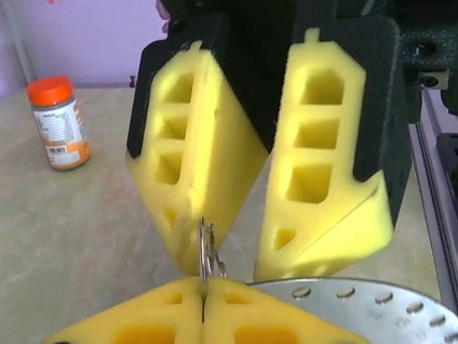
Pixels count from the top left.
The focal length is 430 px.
1. Please check if the small orange-capped bottle's width goes beyond 70 mm. (Y/N)
N
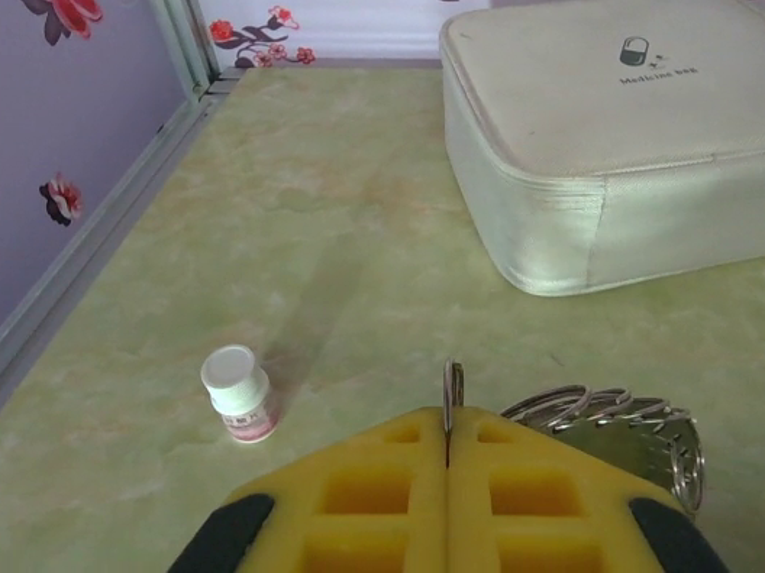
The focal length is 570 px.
2. Please check if the small white bottle's width goes beyond 50 mm. (Y/N)
N
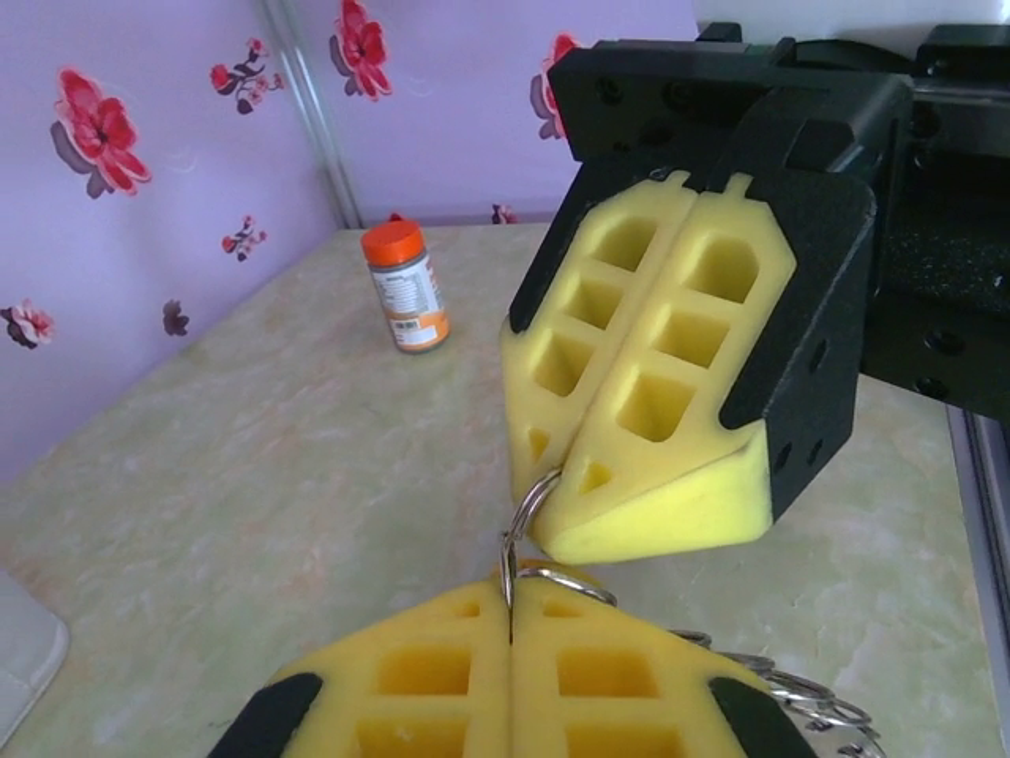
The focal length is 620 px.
3. Please check if the orange-capped bottle's width goes beyond 100 mm. (Y/N)
N
